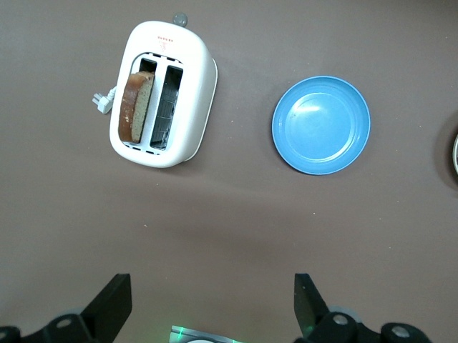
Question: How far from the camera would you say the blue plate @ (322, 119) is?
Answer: 57.0 centimetres from the camera.

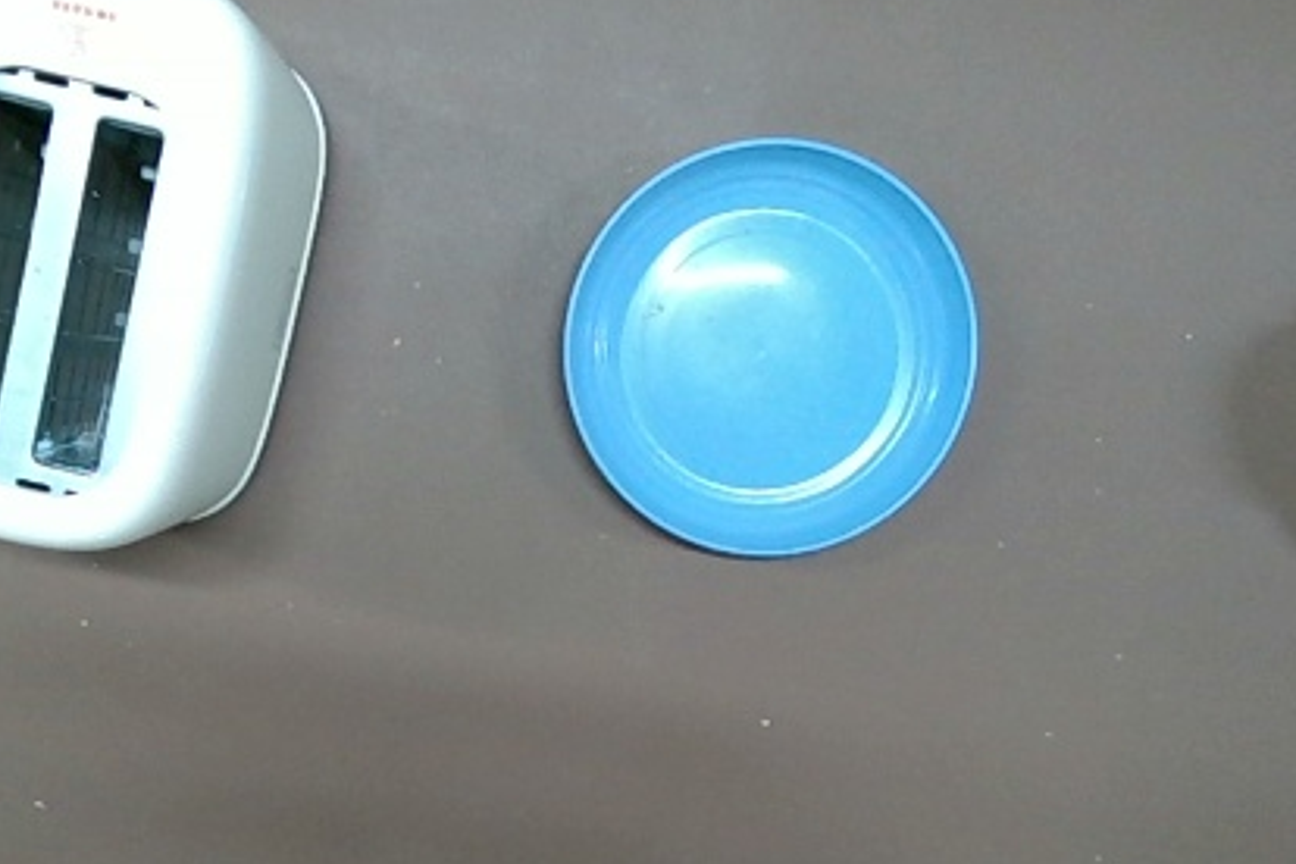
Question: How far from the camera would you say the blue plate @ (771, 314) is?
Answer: 59.0 centimetres from the camera.

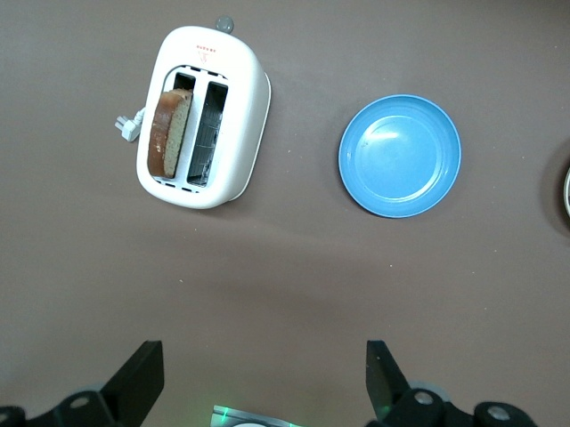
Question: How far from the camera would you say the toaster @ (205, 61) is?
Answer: 41.1 centimetres from the camera.

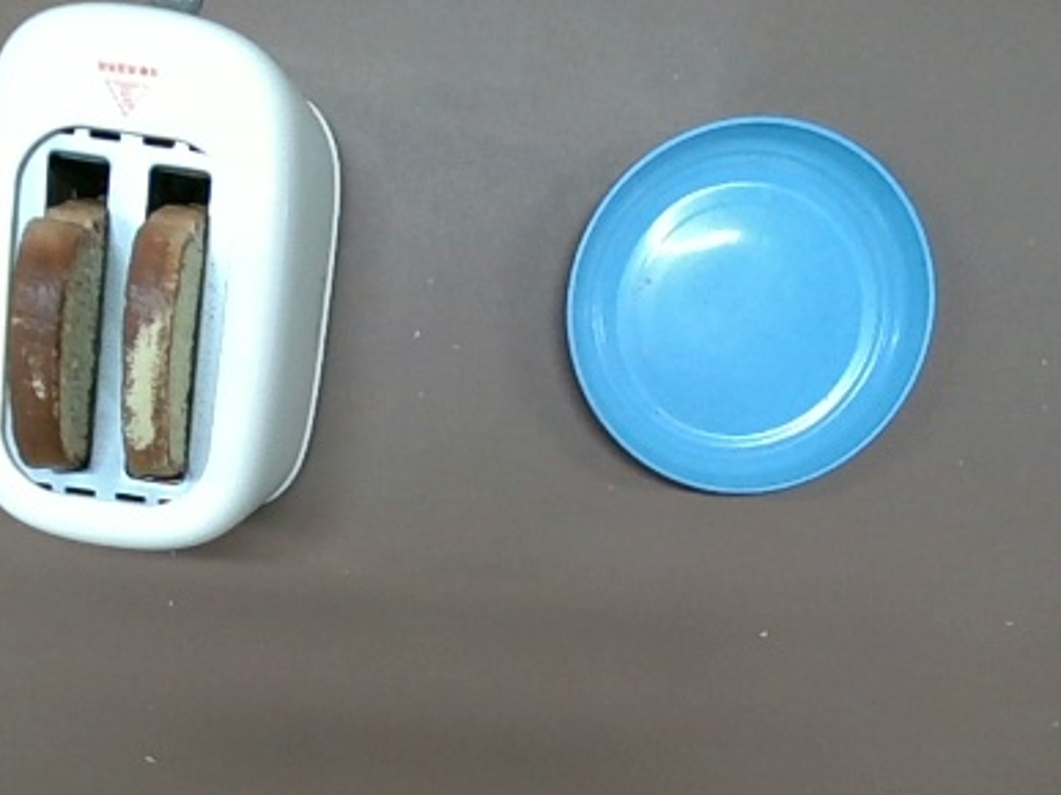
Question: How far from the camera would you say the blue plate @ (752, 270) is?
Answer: 57.9 centimetres from the camera.

